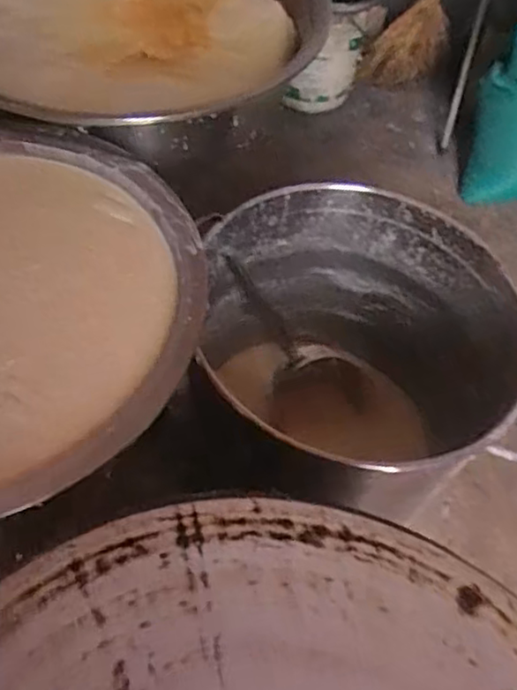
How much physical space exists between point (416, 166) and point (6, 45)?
4.073 ft

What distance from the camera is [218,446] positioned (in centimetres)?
142.9

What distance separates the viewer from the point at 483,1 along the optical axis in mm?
1850

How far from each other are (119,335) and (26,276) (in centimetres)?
15.1

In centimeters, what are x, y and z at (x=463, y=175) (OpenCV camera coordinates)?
(56.1, -47.5, 182.8)

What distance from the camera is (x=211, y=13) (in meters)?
1.119

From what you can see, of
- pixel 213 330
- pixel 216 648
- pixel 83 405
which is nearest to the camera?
pixel 216 648

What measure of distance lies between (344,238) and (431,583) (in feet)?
2.484

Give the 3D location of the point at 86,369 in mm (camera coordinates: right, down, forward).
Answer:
(-186, 24, 694)

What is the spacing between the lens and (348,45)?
182.5 cm

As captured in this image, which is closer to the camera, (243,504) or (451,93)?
(243,504)

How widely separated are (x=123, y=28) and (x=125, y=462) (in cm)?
87.7

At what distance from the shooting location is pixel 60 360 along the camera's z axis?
700 millimetres

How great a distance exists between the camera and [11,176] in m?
0.847

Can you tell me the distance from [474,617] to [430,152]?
1.607m

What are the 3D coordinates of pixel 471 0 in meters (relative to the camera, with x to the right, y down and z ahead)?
(0.617, -1.007, 1.884)

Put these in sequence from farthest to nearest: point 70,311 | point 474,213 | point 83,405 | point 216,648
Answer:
point 474,213, point 70,311, point 83,405, point 216,648

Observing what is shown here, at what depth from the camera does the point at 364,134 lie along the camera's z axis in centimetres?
196.2

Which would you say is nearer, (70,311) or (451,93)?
(70,311)

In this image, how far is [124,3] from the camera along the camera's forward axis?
3.527 ft

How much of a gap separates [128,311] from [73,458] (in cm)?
19.0

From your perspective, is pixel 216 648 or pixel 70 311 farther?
pixel 70 311

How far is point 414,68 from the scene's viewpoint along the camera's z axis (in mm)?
2069
